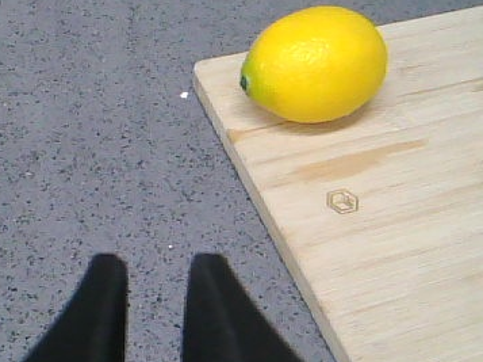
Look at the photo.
Prompt: What would you say the width of the lemon is in cm? No need to be exact.
Response: 7 centimetres

Prompt: i need the depth for the lemon
Use cm. No need to be exact.
Response: 36 centimetres

